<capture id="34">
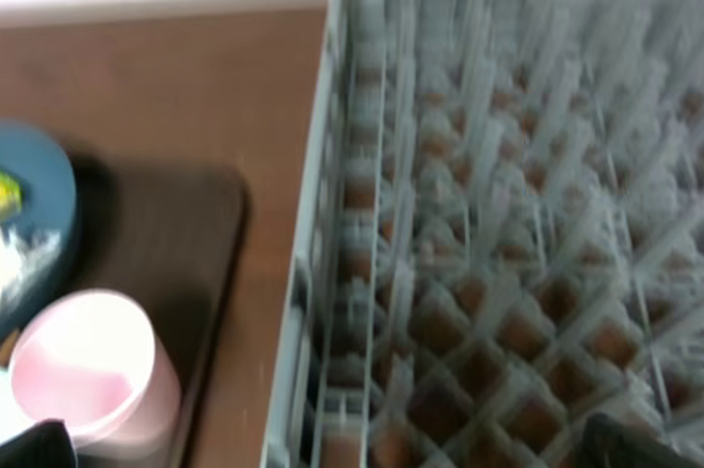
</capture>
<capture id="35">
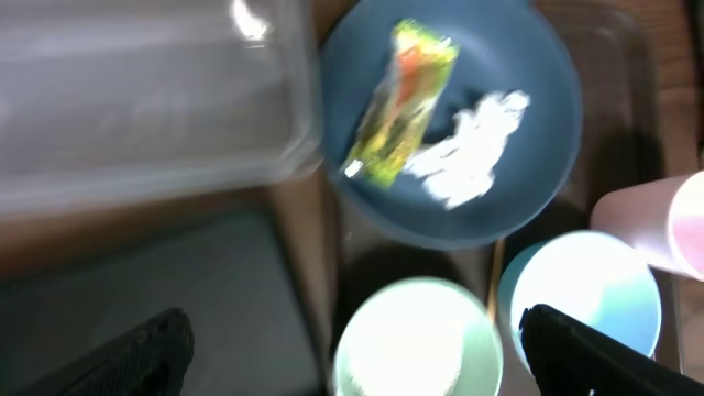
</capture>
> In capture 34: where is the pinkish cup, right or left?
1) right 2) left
2
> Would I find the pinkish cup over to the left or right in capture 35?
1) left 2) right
2
